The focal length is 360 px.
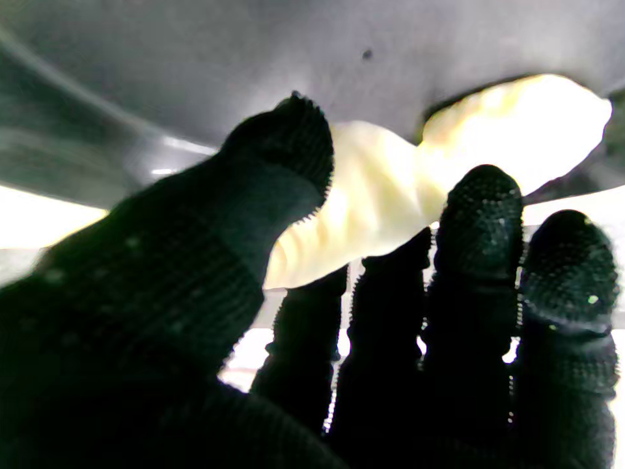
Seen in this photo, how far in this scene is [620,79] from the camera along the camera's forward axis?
0.113 metres

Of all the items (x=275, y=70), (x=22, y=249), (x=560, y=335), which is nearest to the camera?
(x=560, y=335)

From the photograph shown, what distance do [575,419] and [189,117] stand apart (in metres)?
0.150

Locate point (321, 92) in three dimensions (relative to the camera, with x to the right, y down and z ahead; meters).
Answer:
(0.003, -0.049, 0.123)

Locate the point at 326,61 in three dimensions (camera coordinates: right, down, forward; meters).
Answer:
(0.004, -0.051, 0.106)

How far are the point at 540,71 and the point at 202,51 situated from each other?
105 millimetres

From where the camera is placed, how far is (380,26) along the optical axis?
92 millimetres

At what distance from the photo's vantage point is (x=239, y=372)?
15.42 inches

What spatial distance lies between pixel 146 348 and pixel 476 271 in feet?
0.270

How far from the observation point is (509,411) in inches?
3.60

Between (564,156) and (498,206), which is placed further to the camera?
(564,156)

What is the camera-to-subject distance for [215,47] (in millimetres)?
100

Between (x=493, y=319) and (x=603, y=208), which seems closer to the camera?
(x=493, y=319)

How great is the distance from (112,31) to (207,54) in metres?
0.023

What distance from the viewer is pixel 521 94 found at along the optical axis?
115 millimetres

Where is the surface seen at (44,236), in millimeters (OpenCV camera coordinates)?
(-266, 2, 371)

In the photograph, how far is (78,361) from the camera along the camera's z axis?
0.048 meters

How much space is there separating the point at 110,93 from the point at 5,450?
102 millimetres

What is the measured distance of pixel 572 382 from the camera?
0.084m

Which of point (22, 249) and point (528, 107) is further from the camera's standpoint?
point (22, 249)

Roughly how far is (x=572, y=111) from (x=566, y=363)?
0.274 feet

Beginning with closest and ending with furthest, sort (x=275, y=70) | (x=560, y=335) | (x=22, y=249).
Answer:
(x=560, y=335), (x=275, y=70), (x=22, y=249)

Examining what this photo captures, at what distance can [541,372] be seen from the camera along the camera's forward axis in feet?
0.287
